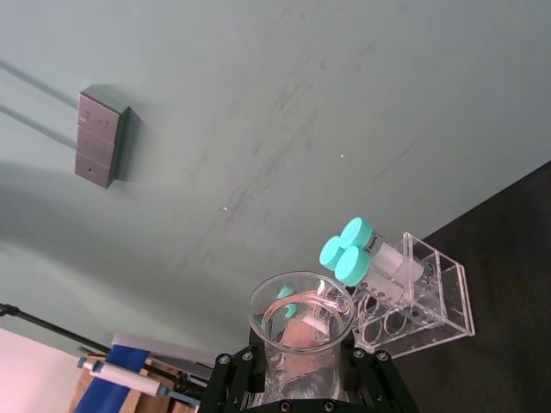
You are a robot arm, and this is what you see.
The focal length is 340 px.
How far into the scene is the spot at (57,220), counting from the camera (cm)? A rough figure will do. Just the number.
112

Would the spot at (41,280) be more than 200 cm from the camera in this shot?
No

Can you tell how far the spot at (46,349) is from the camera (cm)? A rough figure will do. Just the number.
224

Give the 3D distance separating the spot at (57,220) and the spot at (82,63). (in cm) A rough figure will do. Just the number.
64

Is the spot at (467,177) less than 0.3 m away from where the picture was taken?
No

